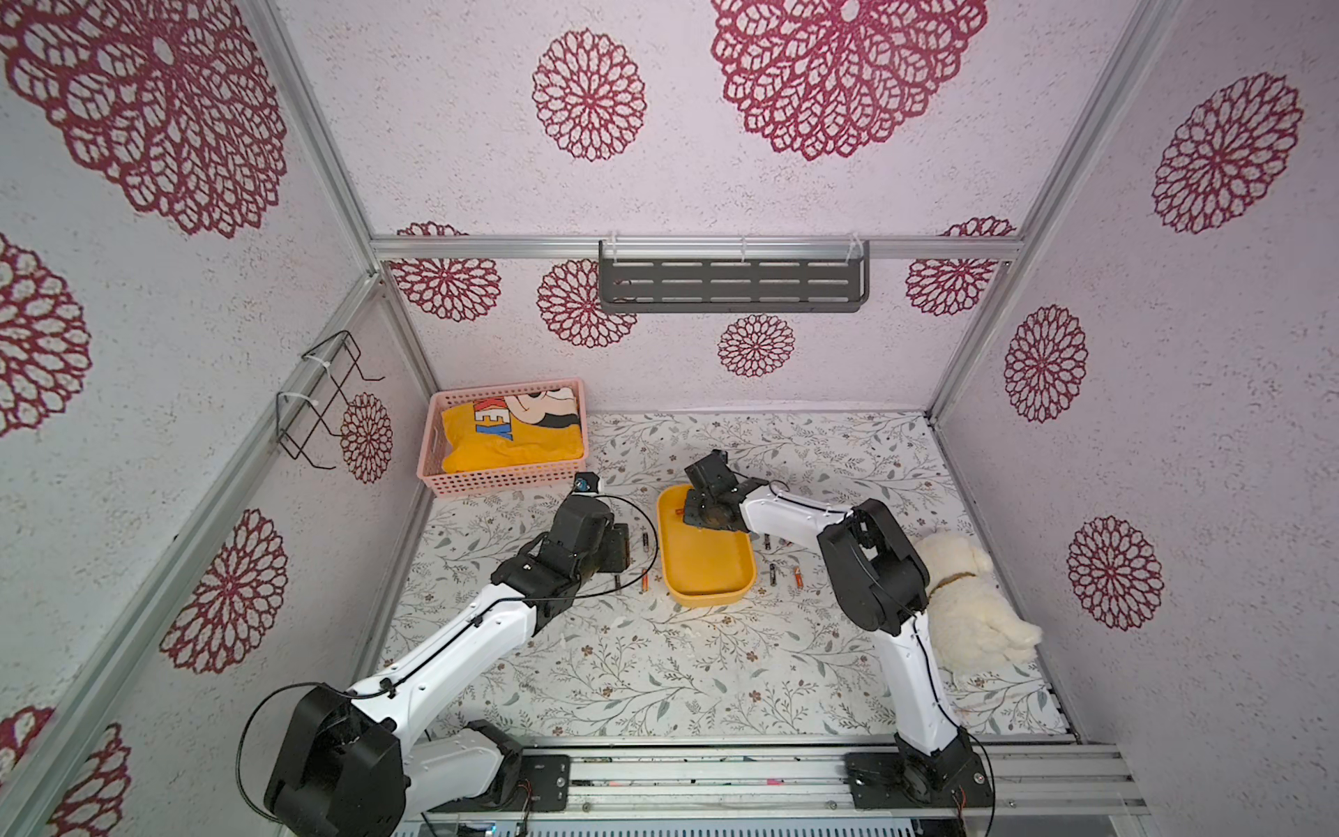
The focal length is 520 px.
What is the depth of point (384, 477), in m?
1.039
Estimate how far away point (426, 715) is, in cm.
45.7
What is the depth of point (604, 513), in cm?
64.5
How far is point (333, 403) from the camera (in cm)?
81.0
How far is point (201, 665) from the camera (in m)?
0.629
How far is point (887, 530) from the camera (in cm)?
60.3
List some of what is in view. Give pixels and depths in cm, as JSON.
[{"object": "yellow printed cloth", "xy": [541, 423], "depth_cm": 113.2}]
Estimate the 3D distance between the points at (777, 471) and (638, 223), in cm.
57.2
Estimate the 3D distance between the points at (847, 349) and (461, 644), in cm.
99.7
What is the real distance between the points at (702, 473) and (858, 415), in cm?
58.2
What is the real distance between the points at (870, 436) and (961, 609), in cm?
47.3
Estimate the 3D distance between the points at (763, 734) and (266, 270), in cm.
98.9
